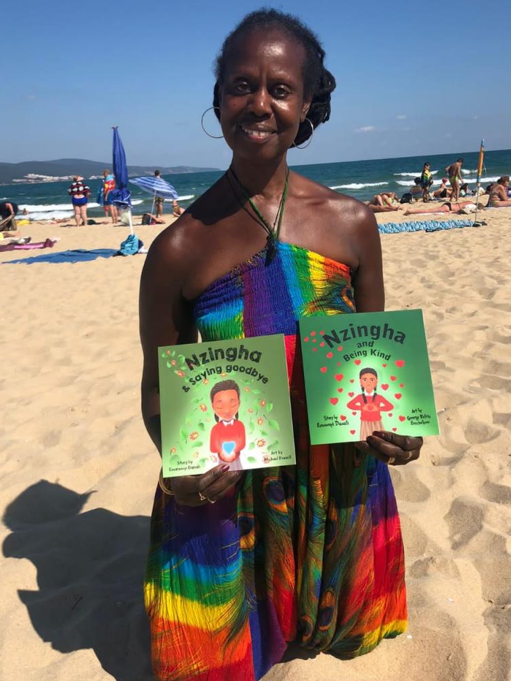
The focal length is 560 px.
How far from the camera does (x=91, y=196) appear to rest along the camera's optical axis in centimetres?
4332

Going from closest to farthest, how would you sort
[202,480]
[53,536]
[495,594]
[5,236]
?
[202,480] → [495,594] → [53,536] → [5,236]

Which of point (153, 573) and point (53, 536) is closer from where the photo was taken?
point (153, 573)

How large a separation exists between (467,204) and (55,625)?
50.1ft

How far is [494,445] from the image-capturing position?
2593 millimetres

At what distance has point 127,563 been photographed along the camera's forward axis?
7.08 feet

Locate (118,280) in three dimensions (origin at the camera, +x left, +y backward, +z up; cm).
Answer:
(185, -757, 81)

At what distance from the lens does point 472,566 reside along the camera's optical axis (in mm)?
1887

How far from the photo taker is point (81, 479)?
2.75m

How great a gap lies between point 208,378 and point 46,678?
111 centimetres

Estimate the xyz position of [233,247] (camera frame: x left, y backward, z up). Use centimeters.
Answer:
(5, -130, 22)

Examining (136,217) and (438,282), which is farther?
(136,217)

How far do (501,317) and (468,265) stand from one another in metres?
2.39

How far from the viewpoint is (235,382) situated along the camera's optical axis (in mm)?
1187

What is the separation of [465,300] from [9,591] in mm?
4294

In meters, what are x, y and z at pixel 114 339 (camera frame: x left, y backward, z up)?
(1.21, -4.85, 0.01)

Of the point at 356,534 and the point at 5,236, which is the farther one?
the point at 5,236

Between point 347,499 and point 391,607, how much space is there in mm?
429

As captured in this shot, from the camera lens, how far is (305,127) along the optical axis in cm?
147

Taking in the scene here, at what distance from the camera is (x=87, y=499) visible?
8.47 feet

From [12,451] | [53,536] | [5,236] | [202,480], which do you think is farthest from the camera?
[5,236]

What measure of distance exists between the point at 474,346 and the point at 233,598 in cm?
300

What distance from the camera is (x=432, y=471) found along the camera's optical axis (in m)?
2.47
